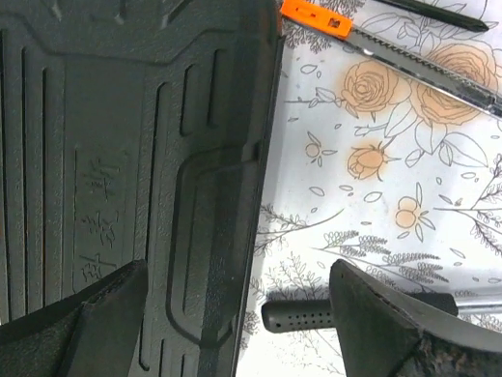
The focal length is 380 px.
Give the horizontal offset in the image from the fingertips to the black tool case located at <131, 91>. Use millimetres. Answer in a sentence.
The left/right gap between the gripper fingers and the black tool case located at <131, 91> measures 47 millimetres left.

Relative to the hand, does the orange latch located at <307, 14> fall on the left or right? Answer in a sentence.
With the gripper as reference, the orange latch located at <307, 14> sits to the right.

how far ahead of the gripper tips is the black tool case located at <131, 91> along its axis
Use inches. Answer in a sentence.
Counting only the direction the gripper points, the black tool case located at <131, 91> is ahead of the jaw tips by 2.7 inches.

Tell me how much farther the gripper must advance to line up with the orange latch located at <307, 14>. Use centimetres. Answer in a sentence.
The remaining forward travel before the fingers are even with the orange latch located at <307, 14> is 12.4 centimetres.

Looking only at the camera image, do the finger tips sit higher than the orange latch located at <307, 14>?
No.

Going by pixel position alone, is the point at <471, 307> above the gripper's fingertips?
No.

